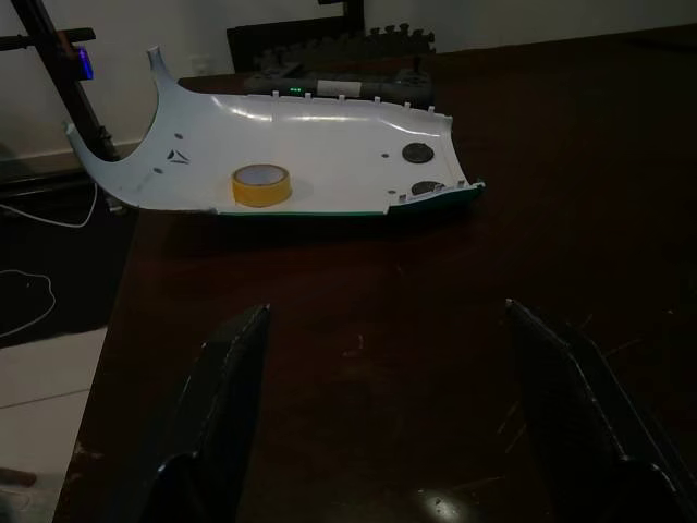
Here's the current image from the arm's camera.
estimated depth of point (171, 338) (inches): 10
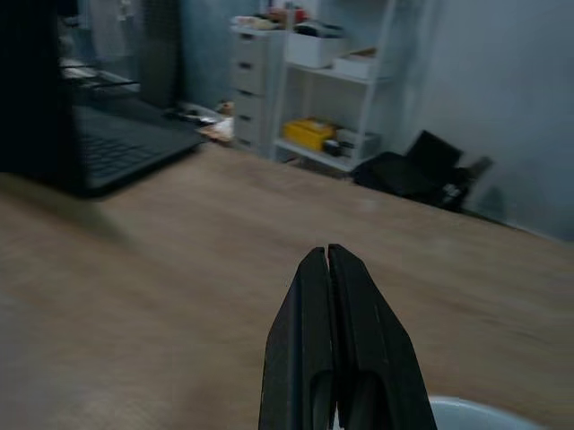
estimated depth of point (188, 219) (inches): 15
